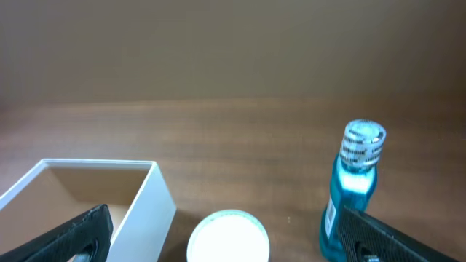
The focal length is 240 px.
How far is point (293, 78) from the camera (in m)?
0.569
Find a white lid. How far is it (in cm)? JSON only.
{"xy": [228, 239], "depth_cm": 23.1}
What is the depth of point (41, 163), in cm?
33.4
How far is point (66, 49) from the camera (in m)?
0.615
